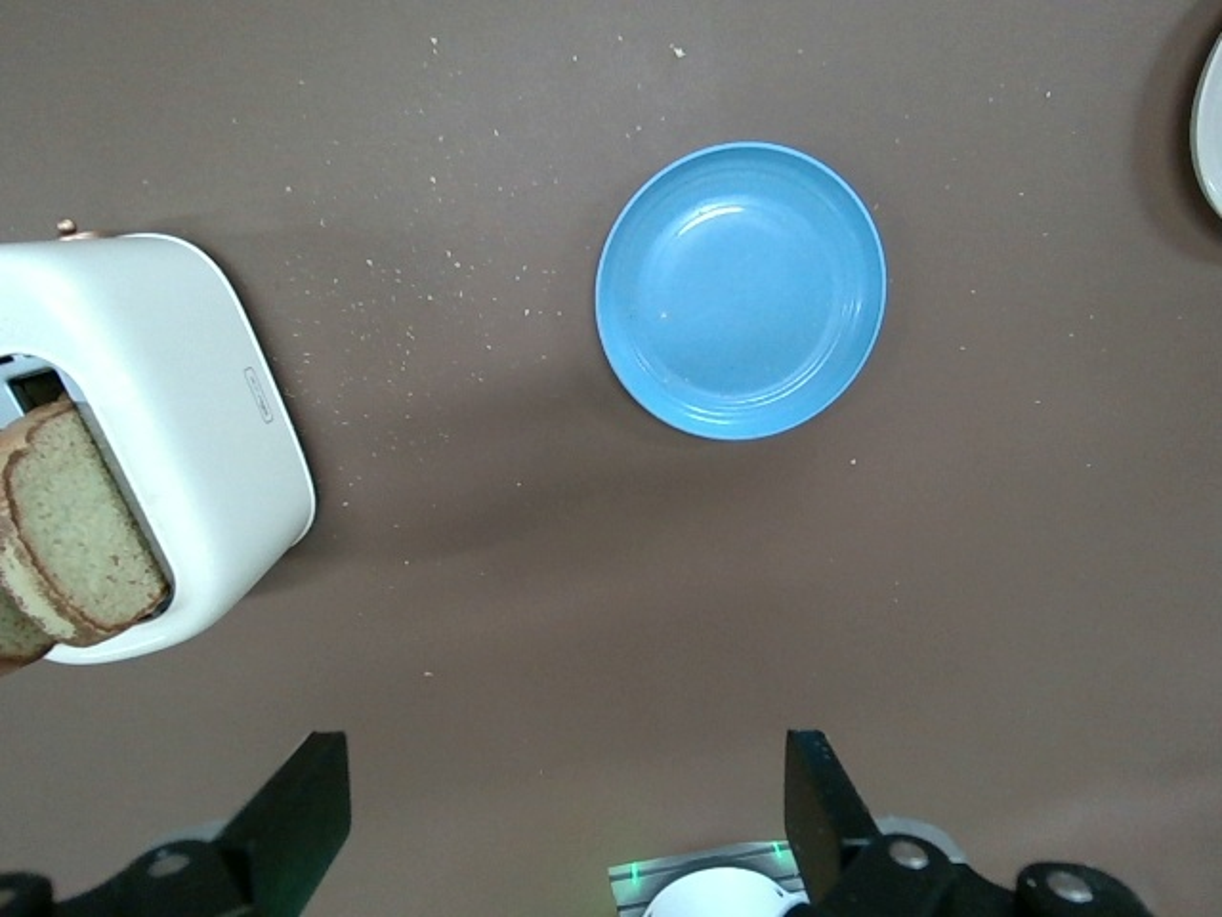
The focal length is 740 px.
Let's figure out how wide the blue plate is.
7.7 inches
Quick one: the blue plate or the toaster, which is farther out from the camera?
the blue plate
